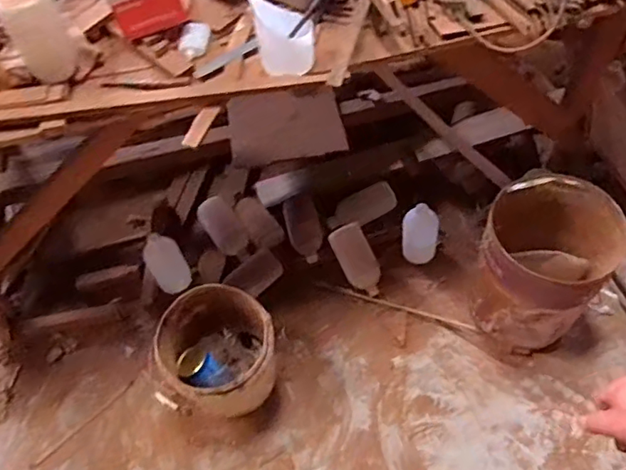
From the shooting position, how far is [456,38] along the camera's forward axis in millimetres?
1018

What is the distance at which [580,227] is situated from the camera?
128.2cm

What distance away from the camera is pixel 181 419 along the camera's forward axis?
1359 mm

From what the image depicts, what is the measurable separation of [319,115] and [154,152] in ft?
1.622

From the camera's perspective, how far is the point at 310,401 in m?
1.398

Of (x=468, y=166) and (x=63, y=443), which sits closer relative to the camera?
(x=63, y=443)

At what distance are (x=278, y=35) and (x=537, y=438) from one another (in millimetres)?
1051

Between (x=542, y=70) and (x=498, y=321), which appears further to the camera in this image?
(x=542, y=70)

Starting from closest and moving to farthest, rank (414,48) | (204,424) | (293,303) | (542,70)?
(414,48) < (204,424) < (293,303) < (542,70)

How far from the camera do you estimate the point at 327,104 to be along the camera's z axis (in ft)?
5.442

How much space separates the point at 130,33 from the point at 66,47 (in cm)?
11.5

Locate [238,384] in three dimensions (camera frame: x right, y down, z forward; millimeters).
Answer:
(-158, 318, 1175)

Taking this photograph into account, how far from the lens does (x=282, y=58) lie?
3.116 ft

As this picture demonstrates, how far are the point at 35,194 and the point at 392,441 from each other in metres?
1.179

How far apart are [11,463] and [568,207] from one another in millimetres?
1454

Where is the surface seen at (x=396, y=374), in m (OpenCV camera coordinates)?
(0.213, 0.355, 1.405)

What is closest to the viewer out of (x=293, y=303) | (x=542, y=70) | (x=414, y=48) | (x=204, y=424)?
(x=414, y=48)

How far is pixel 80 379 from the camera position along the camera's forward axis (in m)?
1.455

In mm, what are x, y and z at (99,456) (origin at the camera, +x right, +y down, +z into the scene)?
(-514, 533, 1335)

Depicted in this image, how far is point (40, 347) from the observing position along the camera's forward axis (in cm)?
153.8

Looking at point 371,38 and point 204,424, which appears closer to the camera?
point 371,38

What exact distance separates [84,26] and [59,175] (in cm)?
63.3

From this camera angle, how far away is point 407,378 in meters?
1.397
